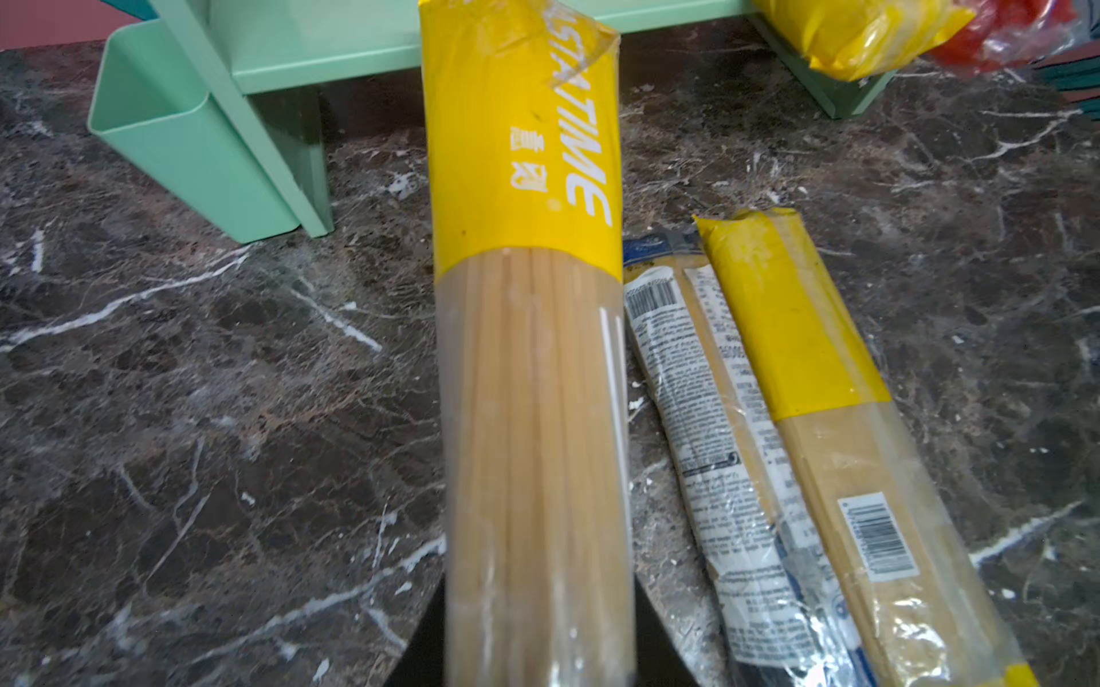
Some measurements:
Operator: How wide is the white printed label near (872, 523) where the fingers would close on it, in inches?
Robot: About 0.9 in.
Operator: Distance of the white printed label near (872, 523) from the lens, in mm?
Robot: About 212 mm.
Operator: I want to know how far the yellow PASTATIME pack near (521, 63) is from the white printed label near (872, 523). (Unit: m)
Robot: About 0.275 m.
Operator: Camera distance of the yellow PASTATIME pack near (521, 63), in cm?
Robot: About 12.6 cm.
